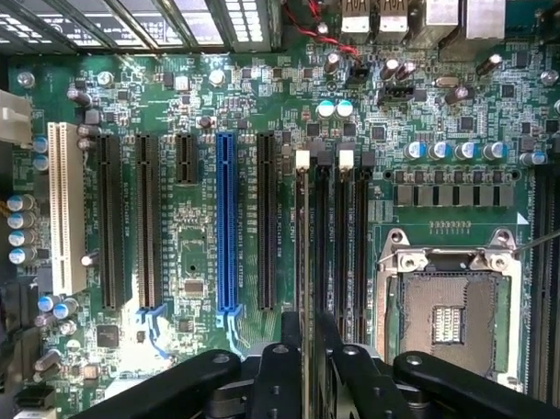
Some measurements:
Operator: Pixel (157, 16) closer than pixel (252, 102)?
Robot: yes
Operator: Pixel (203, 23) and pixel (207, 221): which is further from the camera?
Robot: pixel (207, 221)
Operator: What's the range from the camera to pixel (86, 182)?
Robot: approximately 189 mm
